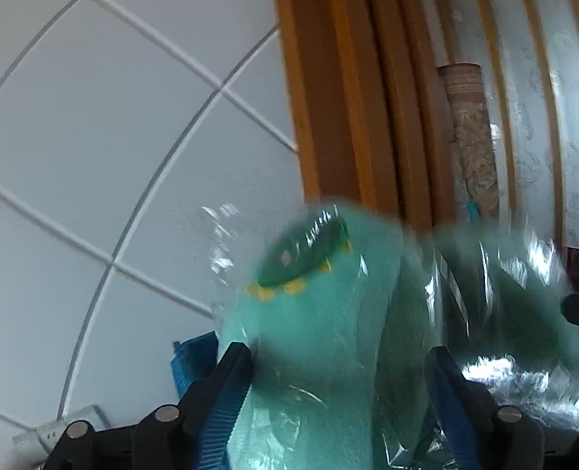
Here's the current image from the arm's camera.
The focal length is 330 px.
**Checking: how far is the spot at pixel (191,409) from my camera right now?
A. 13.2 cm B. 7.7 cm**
B

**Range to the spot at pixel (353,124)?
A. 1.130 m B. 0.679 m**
B

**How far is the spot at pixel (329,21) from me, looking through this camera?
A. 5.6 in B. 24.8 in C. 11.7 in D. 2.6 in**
B

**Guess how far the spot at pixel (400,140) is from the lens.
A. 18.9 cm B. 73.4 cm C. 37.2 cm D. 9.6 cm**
B

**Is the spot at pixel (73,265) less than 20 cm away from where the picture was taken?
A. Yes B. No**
B

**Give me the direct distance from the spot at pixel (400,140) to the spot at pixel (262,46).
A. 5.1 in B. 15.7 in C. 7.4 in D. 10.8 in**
B

